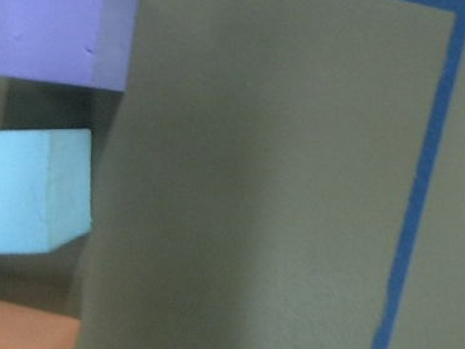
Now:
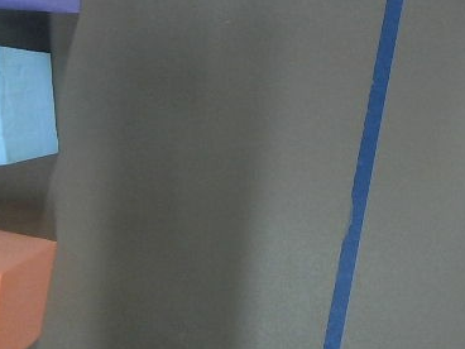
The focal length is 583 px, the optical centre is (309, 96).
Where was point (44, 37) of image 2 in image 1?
[85, 109]
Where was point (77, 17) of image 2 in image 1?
[122, 95]
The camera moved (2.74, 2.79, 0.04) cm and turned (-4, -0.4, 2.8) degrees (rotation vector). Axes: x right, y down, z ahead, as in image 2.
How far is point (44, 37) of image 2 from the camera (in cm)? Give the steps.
Match in image 1: (85, 109)
Lens distortion: small
Without the rotation = (85, 109) rotated by (4, 0.4, -2.8) degrees = (90, 79)
Shift in x = 90 − 44 = 46 px
Pixels from centre = 90 − 309 = -219 px
Depth = (focal length × move right − pixels from centre × move ahead) ÷ shift = (583 × 2.74 − (-219) × 0.04) ÷ 46 = (1597.42 − (-8.76)) ÷ 46 = 1606.18 ÷ 46 = 34.9 cm
